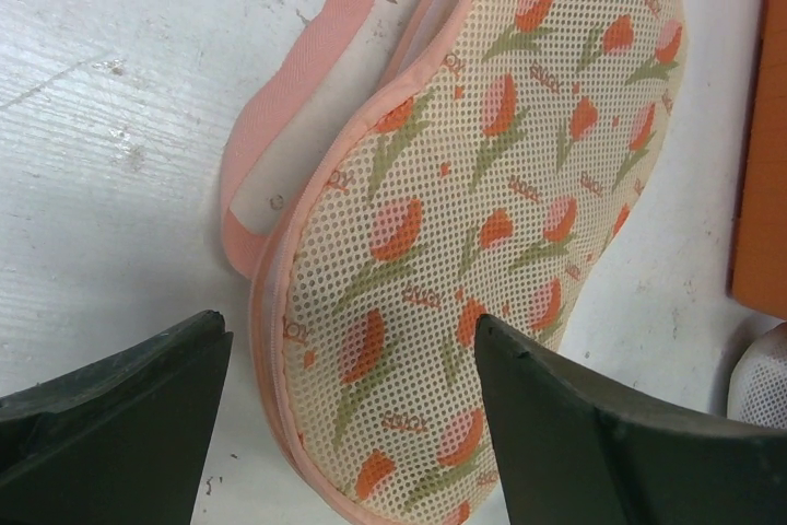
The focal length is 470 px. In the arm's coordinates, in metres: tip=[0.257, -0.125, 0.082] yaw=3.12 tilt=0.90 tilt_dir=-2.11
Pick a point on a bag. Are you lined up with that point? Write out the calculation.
Bag: at (455, 216)
Where the gripper would land if lowered vertically: (325, 312)
Error right in the picture ≈ 0.065 m
Error up in the picture ≈ 0.031 m
Picture right, in the arm's axes = (cos(yaw), sin(yaw)) = (cos(3.12), sin(3.12)) = (-1.000, 0.022)
Picture up, in the arm's axes = (-sin(yaw), cos(yaw)) = (-0.022, -1.000)
Move = error right · picture right + error up · picture up = 0.065 · (-1.000, 0.022) + 0.031 · (-0.022, -1.000) = (-0.066, -0.030) m
New position = tip + move = (0.257, -0.125) + (-0.066, -0.030) = (0.191, -0.155) m
Distance to move = √((-0.066)² + (-0.030)²) = 0.072 m
Lined up (within 0.02 m)? 0.072 ≥ 0.02, so no
